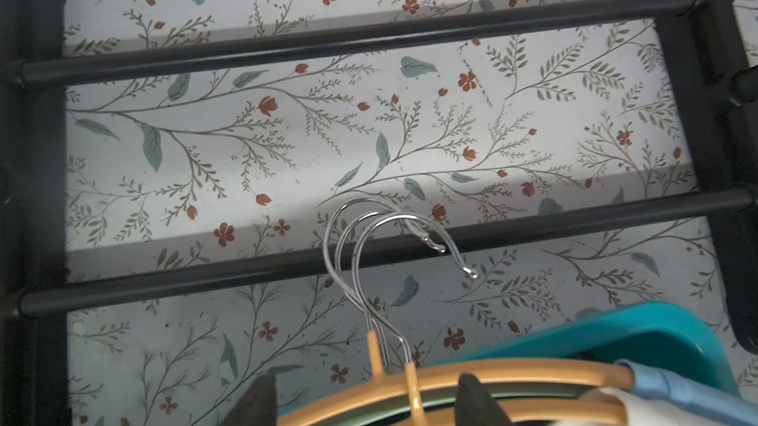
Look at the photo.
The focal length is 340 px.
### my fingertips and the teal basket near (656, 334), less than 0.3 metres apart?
yes

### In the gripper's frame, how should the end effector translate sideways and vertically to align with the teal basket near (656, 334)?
0.147 metres right, 0.050 metres down

